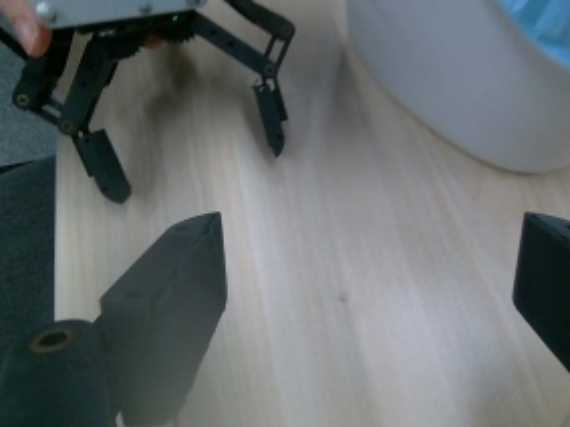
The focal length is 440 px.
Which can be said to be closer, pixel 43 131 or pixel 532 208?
pixel 532 208

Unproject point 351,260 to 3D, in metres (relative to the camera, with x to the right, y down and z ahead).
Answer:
(0.036, 0.026, 0.235)

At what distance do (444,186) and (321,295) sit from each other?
95 millimetres

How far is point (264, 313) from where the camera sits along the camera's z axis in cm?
23.0

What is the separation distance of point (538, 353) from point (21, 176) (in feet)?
1.284

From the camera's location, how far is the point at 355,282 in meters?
0.230

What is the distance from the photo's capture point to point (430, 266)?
22.8 centimetres

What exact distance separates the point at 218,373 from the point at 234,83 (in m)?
0.179

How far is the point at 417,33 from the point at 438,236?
106 mm

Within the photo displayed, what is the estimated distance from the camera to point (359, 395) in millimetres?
208

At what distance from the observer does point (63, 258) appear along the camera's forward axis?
10.06 inches

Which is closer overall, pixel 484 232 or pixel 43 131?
pixel 484 232

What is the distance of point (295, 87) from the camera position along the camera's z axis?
0.933 ft

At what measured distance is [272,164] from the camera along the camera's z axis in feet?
0.866

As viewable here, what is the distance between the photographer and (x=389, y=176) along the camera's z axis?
0.252 m

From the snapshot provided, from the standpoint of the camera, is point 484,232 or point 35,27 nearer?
point 35,27

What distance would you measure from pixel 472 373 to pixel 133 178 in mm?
217

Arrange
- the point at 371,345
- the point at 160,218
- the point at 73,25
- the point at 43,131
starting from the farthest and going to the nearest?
the point at 43,131 → the point at 160,218 → the point at 371,345 → the point at 73,25

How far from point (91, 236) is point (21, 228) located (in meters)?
0.120

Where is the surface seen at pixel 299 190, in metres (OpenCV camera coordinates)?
(0.009, -0.013, 0.255)

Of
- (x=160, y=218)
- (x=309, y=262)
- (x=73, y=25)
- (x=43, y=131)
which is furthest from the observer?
(x=43, y=131)

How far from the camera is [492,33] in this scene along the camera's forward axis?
0.168 metres

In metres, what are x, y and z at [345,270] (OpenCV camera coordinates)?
(0.033, 0.031, 0.233)
